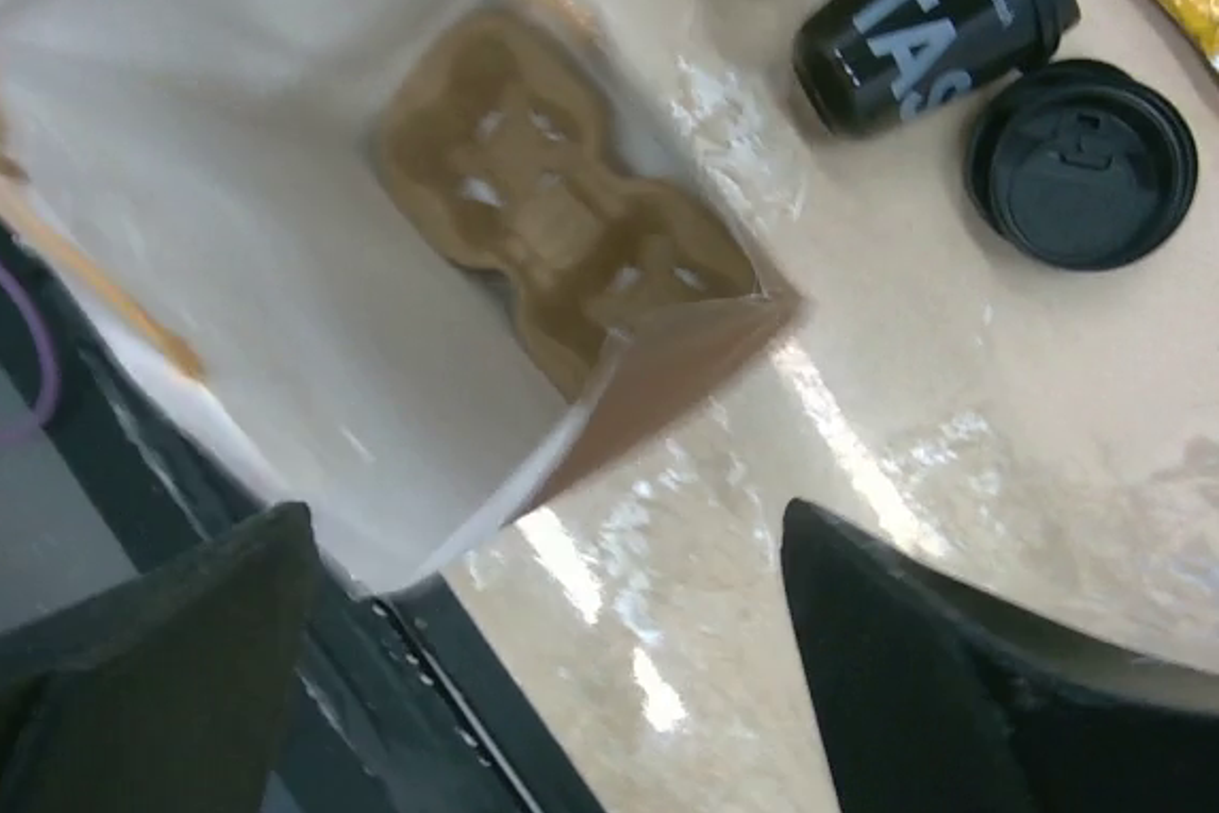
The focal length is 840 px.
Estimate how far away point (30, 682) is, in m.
0.070
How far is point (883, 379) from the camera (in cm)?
44.2
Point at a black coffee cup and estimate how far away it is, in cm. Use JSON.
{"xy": [971, 1], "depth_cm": 35.1}
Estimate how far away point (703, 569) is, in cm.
46.2
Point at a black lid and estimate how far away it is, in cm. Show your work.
Location: (1083, 164)
Endpoints: (989, 104), (1175, 228)
Size in pixels = sqrt((1175 - 989)**2 + (228 - 104)**2) = 224 px
Physical size ~ 10.4 cm
Distance from the camera = focal length * physical size / size in pixels = 840 * 10.4 / 224 = 39.0 cm
